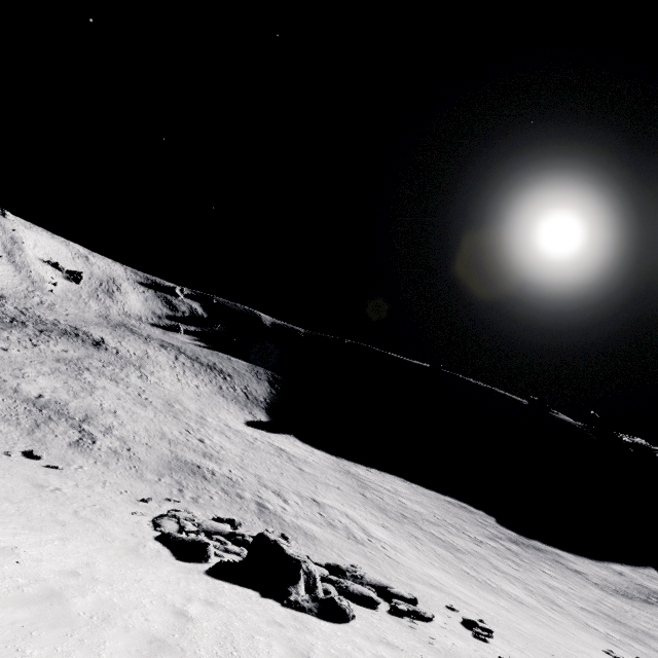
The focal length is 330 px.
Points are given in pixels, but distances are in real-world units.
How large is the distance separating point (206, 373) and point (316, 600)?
190ft

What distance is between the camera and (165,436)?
2647cm

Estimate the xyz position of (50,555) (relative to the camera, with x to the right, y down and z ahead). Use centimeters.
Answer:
(-579, 472, 684)

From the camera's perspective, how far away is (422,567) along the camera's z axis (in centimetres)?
2027

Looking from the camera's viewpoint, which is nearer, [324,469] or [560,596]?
[560,596]

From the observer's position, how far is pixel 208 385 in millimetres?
56969

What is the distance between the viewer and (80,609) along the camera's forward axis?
5.09m

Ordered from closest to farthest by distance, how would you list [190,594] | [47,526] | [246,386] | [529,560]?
1. [190,594]
2. [47,526]
3. [529,560]
4. [246,386]

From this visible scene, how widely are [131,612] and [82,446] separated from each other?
58.4 ft

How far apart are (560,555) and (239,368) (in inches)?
2430

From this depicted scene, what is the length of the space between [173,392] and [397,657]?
43.7 meters

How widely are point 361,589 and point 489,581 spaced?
59.9 feet

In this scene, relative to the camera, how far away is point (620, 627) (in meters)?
23.4

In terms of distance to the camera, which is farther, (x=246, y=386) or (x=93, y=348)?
(x=246, y=386)

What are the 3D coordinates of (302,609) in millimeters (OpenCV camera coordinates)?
(-639, 6832, 8023)

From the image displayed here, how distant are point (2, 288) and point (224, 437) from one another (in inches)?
2137

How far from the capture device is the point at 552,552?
35.9 meters

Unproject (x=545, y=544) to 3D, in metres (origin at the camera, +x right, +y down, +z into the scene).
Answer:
(24.94, 24.82, 37.91)

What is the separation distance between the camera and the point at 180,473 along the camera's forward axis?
20.6m

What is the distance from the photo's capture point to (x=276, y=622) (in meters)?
6.95

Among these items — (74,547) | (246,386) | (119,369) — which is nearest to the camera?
(74,547)

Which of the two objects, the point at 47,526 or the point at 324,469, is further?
the point at 324,469

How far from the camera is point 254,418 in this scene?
5288cm
